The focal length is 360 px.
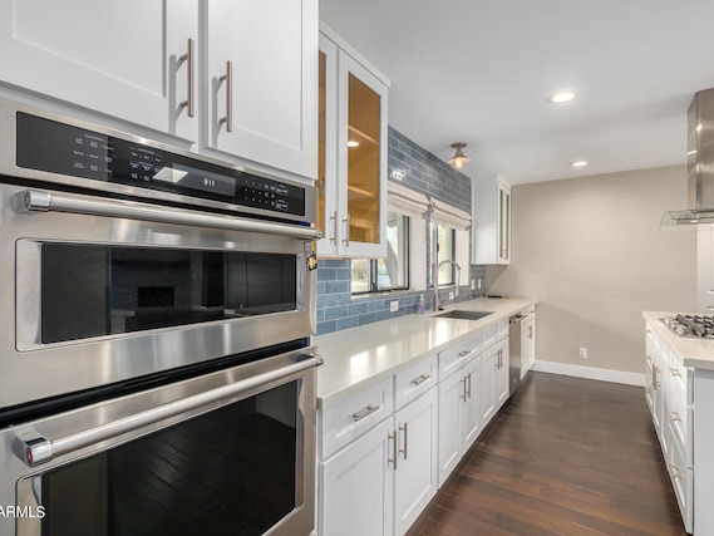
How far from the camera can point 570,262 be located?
4.55m

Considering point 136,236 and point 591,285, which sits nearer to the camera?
point 136,236

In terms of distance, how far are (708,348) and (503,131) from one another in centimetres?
198

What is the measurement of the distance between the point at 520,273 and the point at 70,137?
5073 millimetres

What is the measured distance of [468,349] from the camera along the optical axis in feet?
8.01

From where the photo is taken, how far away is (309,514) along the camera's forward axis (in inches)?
42.5

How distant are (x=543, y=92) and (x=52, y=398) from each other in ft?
8.97

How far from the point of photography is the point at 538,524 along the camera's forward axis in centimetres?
190

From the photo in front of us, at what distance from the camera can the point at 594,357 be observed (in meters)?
4.38

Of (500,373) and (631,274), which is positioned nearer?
(500,373)

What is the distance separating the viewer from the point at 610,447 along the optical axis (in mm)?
2710

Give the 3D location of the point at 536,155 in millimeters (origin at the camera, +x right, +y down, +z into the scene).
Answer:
(1782, -1124, 3578)

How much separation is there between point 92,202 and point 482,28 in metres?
1.83

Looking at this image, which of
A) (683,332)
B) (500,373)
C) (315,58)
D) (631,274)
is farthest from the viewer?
(631,274)

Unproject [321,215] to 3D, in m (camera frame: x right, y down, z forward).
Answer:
(-0.16, -0.24, 1.62)

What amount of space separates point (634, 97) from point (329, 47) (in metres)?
2.05

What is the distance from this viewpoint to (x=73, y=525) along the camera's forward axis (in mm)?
605

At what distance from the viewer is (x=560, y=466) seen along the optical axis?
244cm

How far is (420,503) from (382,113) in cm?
211

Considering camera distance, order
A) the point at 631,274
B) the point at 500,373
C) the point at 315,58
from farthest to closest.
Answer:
the point at 631,274, the point at 500,373, the point at 315,58

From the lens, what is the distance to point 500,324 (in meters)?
3.19

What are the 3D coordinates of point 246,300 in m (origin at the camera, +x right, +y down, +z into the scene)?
(-0.27, 0.08, 0.90)

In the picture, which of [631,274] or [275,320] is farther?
[631,274]
